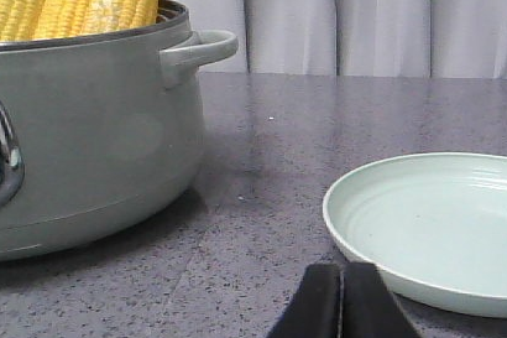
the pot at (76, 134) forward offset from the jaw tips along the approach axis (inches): 8.8
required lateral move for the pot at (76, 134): left
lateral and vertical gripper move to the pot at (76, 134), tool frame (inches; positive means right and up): [-5.7, -1.6]
